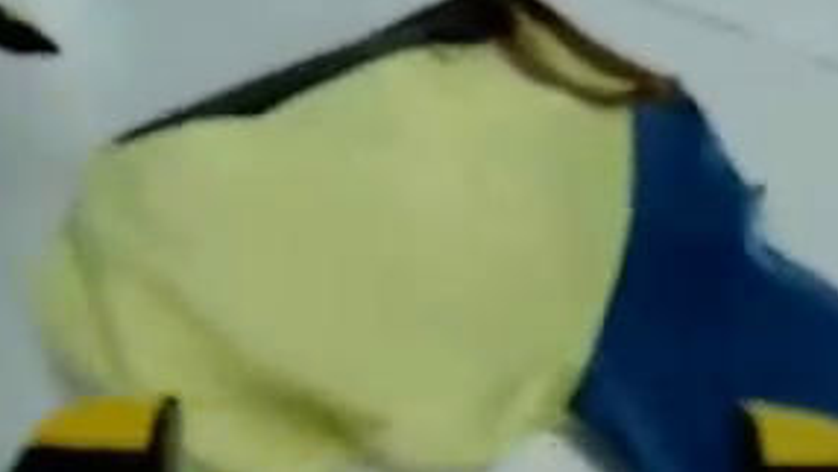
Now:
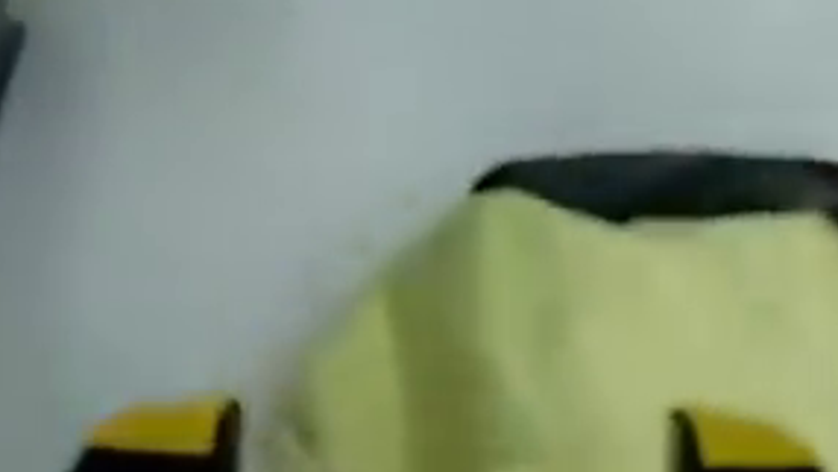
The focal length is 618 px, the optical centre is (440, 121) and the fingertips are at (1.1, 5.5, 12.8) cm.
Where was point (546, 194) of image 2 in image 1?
[186, 120]
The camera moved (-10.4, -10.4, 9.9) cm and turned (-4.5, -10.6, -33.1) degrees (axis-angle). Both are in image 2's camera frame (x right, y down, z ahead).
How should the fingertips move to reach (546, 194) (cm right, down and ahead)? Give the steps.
In image 1: (186, 120)
Lens distortion: too large to triangulate
Depth by eye ≈ 21.6 cm
Right of the camera = (x - centre x) · depth / focal length = (546 - 440) · 21.6 / 618 = 3.7 cm
Down from the camera = (y - centre y) · depth / focal length = (194 - 121) · 21.6 / 618 = 2.6 cm
Offset = (right, down, depth) - fingertips = (3.7, 2.6, 21.6) - (1.1, 5.5, 12.8) = (2.6, -2.9, 8.8) cm
Between the fingers? no
